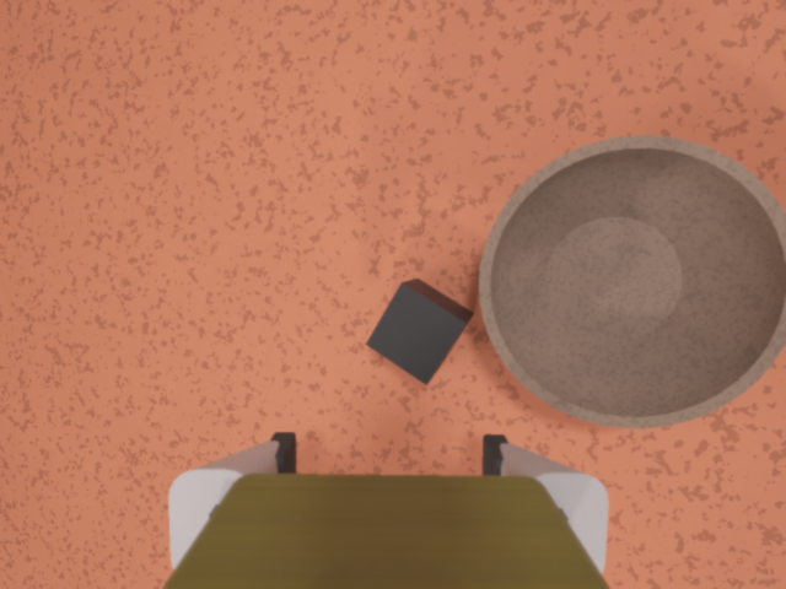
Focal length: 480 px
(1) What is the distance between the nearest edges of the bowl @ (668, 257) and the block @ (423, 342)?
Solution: Roughly 0.9 cm.
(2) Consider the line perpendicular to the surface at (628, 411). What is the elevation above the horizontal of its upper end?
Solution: Roughly 18 deg.
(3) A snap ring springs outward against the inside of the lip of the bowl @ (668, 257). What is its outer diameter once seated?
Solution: Roughly 9.0 cm.
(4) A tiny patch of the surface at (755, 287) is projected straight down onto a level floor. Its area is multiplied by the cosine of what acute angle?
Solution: Roughly 61 deg.
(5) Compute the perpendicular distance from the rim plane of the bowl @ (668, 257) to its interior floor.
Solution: Roughly 3.1 cm.
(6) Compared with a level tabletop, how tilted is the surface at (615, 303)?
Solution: Roughly 0 deg.
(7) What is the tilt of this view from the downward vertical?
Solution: Roughly 17 deg.
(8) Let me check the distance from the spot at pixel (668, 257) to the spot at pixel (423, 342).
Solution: Roughly 10.0 cm.
